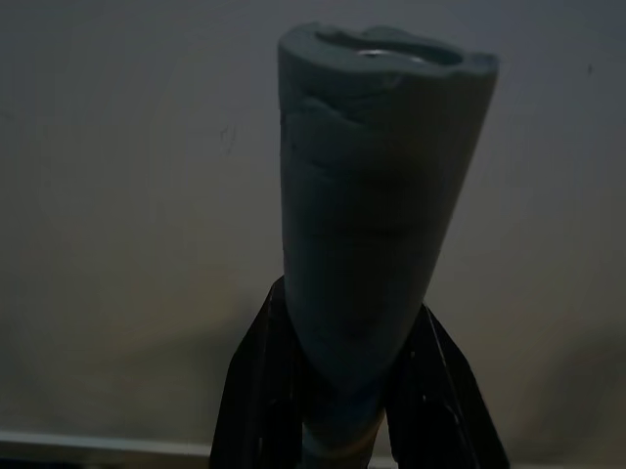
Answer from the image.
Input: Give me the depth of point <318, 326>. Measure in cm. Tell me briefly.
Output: The depth is 6.8 centimeters.
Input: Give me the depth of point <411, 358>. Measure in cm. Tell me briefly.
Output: The depth is 6.7 centimeters.
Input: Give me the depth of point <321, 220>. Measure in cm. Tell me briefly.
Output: The depth is 5.7 centimeters.
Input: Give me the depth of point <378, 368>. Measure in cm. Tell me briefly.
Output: The depth is 7.2 centimeters.
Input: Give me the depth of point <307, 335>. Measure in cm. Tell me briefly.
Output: The depth is 6.9 centimeters.
